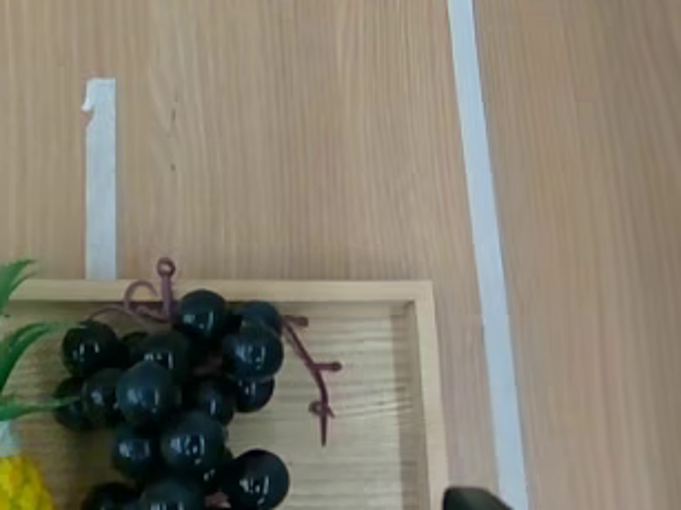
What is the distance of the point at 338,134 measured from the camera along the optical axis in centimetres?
37.9

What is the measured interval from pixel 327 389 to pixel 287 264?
0.181 ft

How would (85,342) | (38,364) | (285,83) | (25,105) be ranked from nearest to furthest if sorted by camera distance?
(85,342) → (38,364) → (25,105) → (285,83)

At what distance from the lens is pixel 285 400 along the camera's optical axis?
1.102 ft

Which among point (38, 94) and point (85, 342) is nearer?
point (85, 342)

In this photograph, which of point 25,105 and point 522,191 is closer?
point 25,105

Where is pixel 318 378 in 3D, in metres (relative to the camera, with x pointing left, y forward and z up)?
(0.009, 0.340, -0.049)

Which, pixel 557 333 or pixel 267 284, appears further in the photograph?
pixel 557 333

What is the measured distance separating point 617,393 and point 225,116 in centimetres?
20.7

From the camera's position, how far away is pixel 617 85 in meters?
0.414

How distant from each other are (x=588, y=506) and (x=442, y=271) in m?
0.115

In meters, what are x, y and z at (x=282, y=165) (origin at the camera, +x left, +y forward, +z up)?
(0.025, 0.370, 0.038)

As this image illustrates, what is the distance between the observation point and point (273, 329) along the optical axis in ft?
1.007

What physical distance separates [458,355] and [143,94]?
17.4 cm

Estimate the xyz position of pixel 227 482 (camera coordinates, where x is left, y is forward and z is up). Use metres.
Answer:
(0.037, 0.277, -0.075)

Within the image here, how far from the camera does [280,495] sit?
28.1cm

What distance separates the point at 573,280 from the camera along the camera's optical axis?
384 mm

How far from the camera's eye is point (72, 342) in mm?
296

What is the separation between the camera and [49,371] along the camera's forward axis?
0.320 meters

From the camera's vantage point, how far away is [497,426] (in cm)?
36.0

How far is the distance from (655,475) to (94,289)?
245 millimetres

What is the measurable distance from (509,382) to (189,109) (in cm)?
17.9

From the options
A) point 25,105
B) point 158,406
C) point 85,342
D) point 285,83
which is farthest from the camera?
point 285,83
